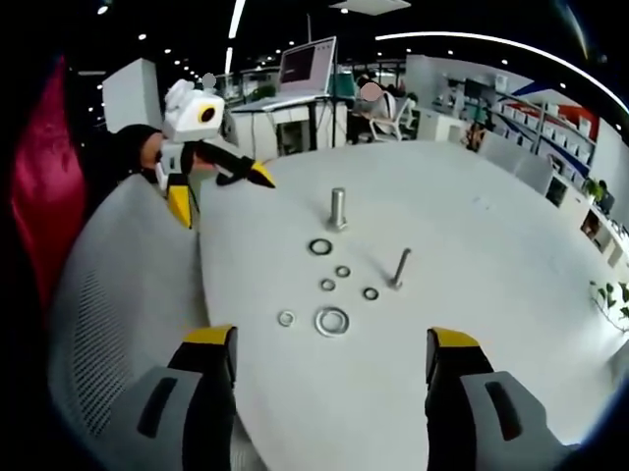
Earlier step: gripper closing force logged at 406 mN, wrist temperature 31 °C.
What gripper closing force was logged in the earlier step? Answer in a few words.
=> 406 mN
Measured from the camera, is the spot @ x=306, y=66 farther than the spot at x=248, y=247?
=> Yes.
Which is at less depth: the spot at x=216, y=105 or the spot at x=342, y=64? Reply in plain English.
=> Comparing the spot at x=216, y=105 with the spot at x=342, y=64, the nearer to the camera is the spot at x=216, y=105.
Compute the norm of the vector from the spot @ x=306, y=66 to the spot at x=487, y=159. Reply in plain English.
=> The real-world distance between the spot @ x=306, y=66 and the spot at x=487, y=159 is approximately 95 cm.
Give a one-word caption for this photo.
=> Hardware
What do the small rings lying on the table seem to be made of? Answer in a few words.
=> Shiny metal, probably steel
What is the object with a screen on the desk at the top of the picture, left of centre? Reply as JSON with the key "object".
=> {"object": "laptop"}
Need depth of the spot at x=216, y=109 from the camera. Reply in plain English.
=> The estimated depth of the spot at x=216, y=109 from the camera is 16 cm.
